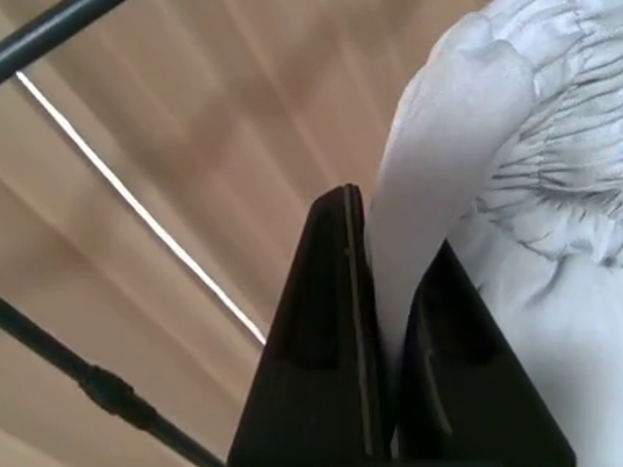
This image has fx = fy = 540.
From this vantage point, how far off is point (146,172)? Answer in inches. Estimated at 29.3 in.
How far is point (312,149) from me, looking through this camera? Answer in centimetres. Somewhere near 84.7 cm.
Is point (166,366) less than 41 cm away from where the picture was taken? no
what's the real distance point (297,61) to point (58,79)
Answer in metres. About 0.315 m, straight-line.
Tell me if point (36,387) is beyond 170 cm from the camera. no
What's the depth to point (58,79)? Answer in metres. Roughly 0.634 m.
